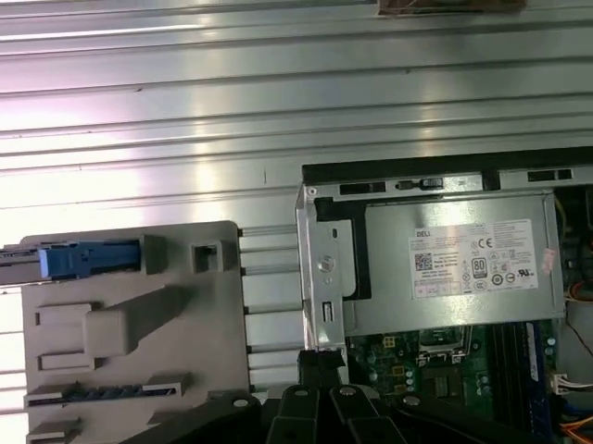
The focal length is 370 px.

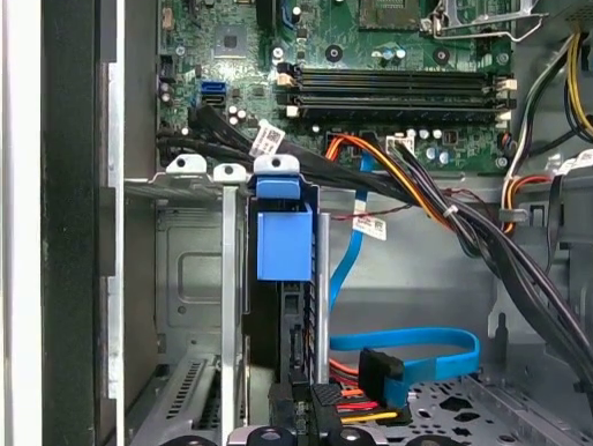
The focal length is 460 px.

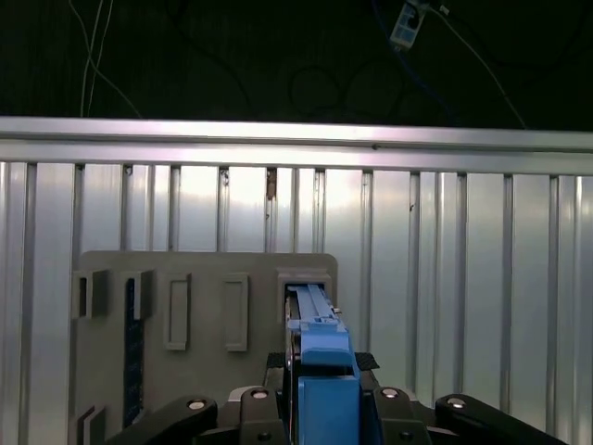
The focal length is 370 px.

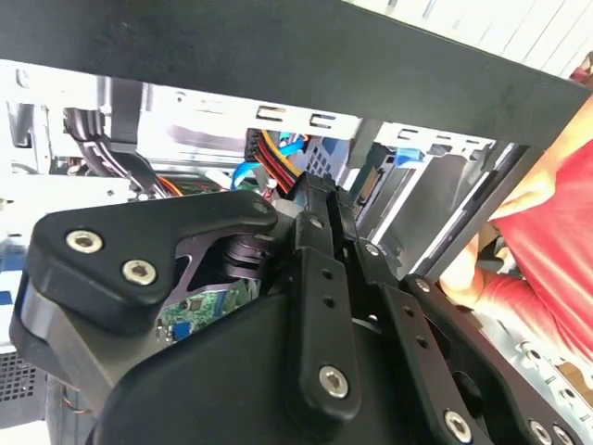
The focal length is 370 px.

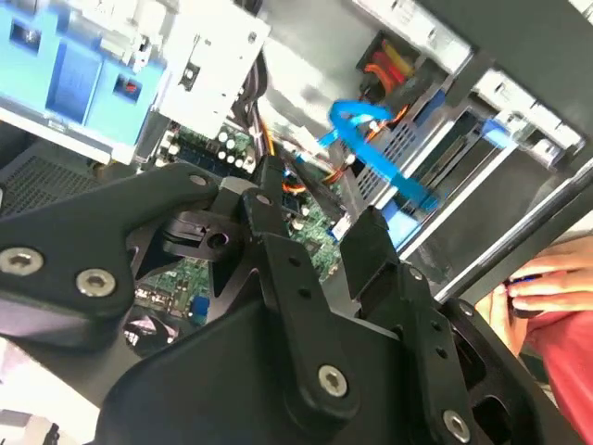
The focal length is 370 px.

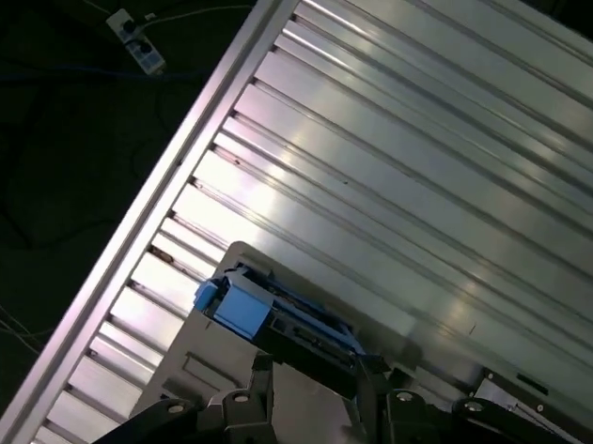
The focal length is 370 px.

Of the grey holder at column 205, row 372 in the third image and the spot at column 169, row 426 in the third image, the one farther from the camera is the grey holder at column 205, row 372 in the third image.
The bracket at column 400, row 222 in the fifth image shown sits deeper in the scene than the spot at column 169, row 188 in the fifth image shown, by 14.7 cm.
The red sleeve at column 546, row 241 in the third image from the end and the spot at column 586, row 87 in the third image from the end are 60.7 cm apart.
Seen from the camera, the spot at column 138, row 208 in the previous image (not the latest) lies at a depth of 8.3 cm.
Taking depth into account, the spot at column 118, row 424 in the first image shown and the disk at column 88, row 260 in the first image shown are 20.8 cm apart.
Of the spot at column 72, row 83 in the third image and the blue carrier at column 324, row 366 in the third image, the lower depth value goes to the blue carrier at column 324, row 366 in the third image.
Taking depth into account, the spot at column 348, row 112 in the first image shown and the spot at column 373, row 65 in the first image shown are 5.7 cm apart.
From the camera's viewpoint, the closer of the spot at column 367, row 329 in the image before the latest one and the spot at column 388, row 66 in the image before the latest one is the spot at column 367, row 329 in the image before the latest one.
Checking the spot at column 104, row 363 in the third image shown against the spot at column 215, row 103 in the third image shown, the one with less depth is the spot at column 104, row 363 in the third image shown.
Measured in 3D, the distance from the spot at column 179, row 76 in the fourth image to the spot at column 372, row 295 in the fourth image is 8.5 cm.
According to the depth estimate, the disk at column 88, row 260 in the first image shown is 24.8 cm from the camera.
